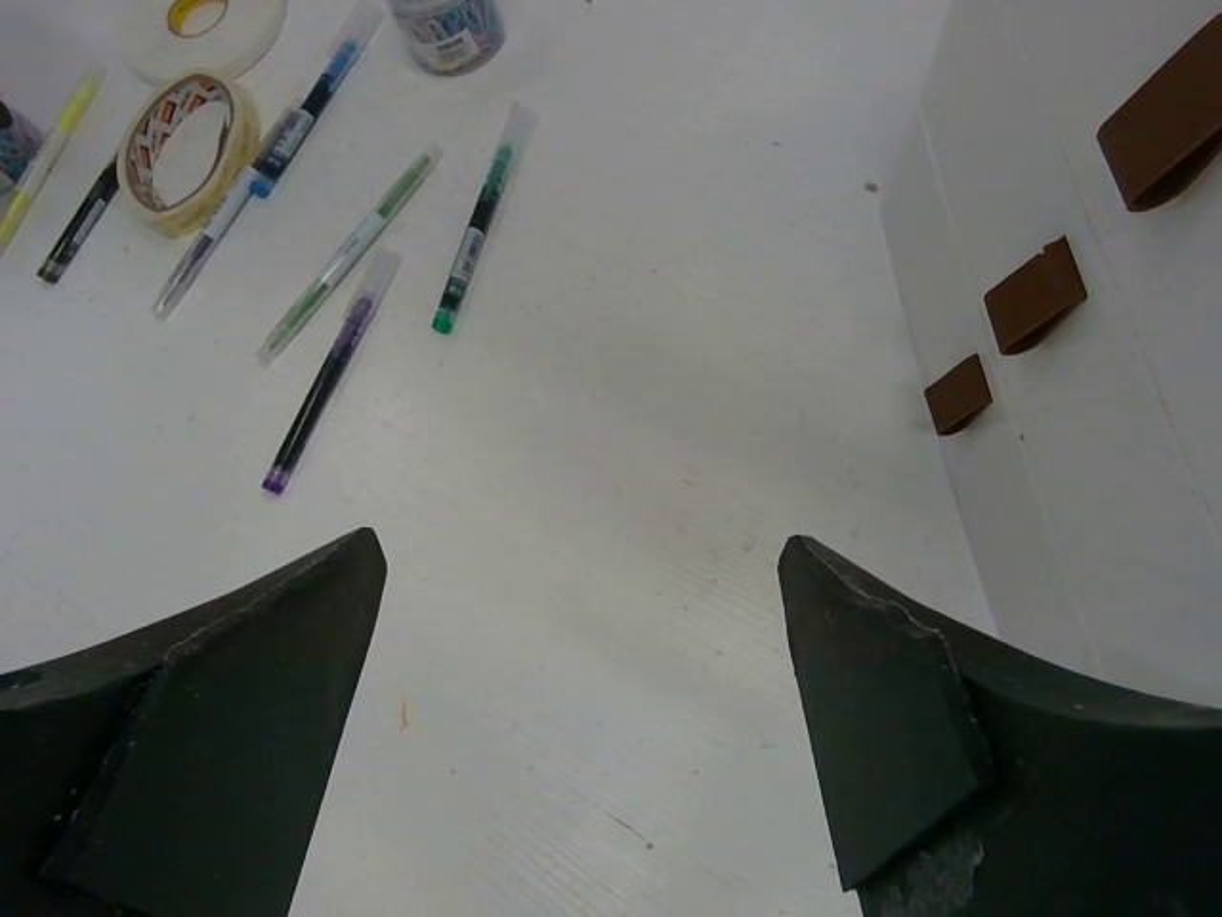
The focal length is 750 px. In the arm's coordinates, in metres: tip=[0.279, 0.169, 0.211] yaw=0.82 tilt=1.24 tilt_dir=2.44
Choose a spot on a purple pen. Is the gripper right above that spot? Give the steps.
Purple pen: at (384, 266)
Spot straight below the gripper: (662, 656)
Gap right in the image ≈ -0.144 m
Gap up in the image ≈ 0.203 m
Image right, in the arm's axes = (cos(yaw), sin(yaw)) = (cos(0.82), sin(0.82)) = (0.682, 0.731)
Image up, in the arm's axes = (-sin(yaw), cos(yaw)) = (-0.731, 0.682)
Move = gap right · image right + gap up · image up = -0.144 · (0.682, 0.731) + 0.203 · (-0.731, 0.682) = (-0.247, 0.033) m
Target = tip + move = (0.279, 0.169) + (-0.247, 0.033) = (0.032, 0.202) m
Distance to move = √((-0.247)² + 0.033²) = 0.249 m
Lined up (within 0.02 m)? 0.249 ≥ 0.02, so no
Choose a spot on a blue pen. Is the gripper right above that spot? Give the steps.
Blue pen: at (256, 180)
Spot straight below the gripper: (662, 656)
Gap right in the image ≈ -0.230 m
Gap up in the image ≈ 0.268 m
Image right, in the arm's axes = (cos(yaw), sin(yaw)) = (cos(0.82), sin(0.82)) = (0.682, 0.731)
Image up, in the arm's axes = (-sin(yaw), cos(yaw)) = (-0.731, 0.682)
Move = gap right · image right + gap up · image up = -0.230 · (0.682, 0.731) + 0.268 · (-0.731, 0.682) = (-0.353, 0.015) m
Target = tip + move = (0.279, 0.169) + (-0.353, 0.015) = (-0.074, 0.184) m
Distance to move = √((-0.353)² + 0.015²) = 0.353 m
Lined up (within 0.02 m)? 0.353 ≥ 0.02, so no
